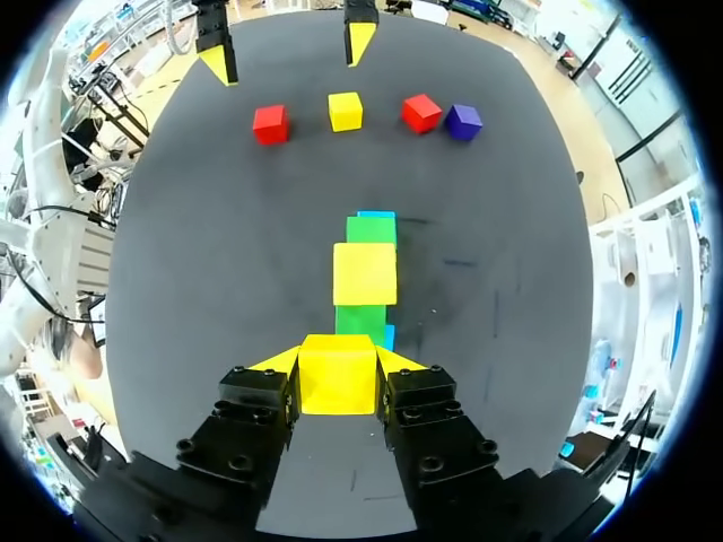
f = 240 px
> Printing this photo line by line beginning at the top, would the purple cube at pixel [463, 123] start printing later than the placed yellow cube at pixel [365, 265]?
no
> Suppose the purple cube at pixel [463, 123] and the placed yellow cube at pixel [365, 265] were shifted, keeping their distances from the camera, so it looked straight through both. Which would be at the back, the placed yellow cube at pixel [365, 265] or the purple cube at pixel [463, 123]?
the purple cube
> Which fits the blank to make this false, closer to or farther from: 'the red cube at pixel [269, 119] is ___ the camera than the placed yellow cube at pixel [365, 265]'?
closer to
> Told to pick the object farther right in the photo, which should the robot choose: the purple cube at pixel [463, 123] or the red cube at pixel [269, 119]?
the purple cube
